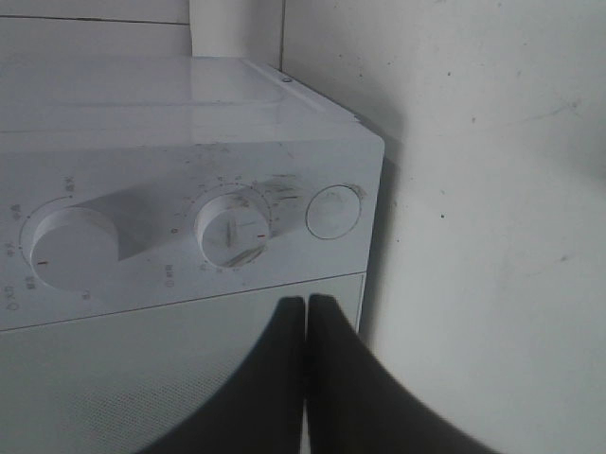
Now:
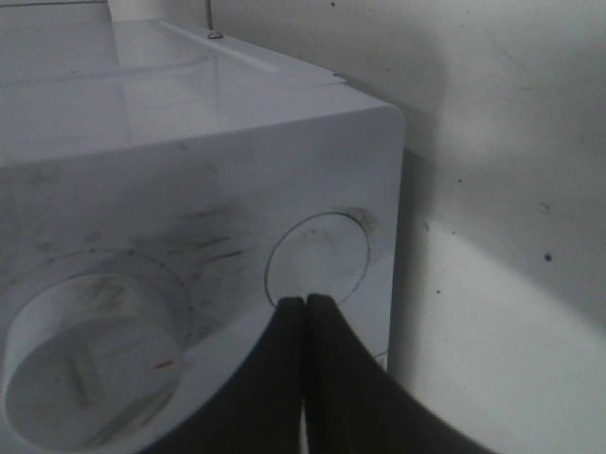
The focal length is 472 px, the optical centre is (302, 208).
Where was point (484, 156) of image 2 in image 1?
[420, 166]
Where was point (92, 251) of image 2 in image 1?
[237, 184]
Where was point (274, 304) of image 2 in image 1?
[309, 228]
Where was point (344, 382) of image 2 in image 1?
on the gripper
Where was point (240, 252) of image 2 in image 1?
[297, 197]
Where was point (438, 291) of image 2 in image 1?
[398, 240]
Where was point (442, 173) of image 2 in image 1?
[404, 174]
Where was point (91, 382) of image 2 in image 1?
[232, 236]
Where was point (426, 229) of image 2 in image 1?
[395, 205]
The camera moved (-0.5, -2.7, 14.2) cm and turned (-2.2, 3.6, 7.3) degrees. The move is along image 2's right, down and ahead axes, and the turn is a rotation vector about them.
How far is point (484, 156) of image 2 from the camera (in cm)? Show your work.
Same point in image 1: (420, 166)
Lens distortion: small
Corrected for the turn = (420, 166) rotated by (2.2, -3.6, -7.3) degrees = (382, 136)
Disparity in x = 382 - 484 = -102 px
Pixels from centre = 382 - 302 = 80 px
Depth = (focal length × move right - pixels from centre × move ahead) / disparity = (472 × (-0.5) - 80 × 14.2) / (-102) = (-236 - 1136) / (-102) = -1372 / (-102) = 13.5 cm
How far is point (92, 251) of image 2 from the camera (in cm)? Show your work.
Same point in image 1: (237, 184)
Lens distortion: small
Corrected for the turn = (237, 184) rotated by (2.2, -3.6, -7.3) degrees = (203, 176)
Disparity in x = 203 - 92 = 111 px
Pixels from centre = 203 - 302 = -99 px
Depth = (focal length × move right - pixels from centre × move ahead) / disparity = (472 × (-0.5) - (-99) × 14.2) / 111 = (-236 - (-1405.8)) / 111 = 1169.8 / 111 = 10.5 cm
